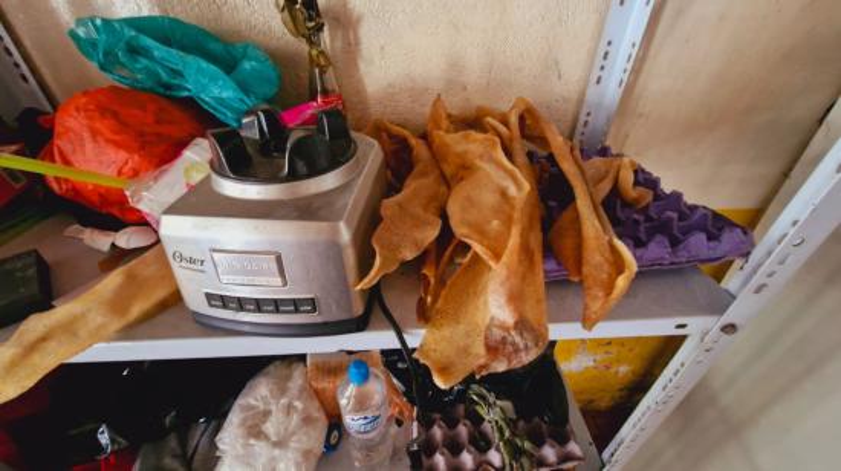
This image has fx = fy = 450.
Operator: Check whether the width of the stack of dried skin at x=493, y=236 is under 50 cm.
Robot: Yes.
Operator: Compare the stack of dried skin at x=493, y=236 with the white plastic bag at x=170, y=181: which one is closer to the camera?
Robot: The stack of dried skin.
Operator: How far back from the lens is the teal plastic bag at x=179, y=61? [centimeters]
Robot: Approximately 57.3 cm.
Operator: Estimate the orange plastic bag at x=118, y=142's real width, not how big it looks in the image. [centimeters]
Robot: Approximately 20.1 cm.
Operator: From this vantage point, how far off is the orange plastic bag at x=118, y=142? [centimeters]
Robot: Approximately 52.9 cm.
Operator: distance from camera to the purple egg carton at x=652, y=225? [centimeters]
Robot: Approximately 53.5 cm.
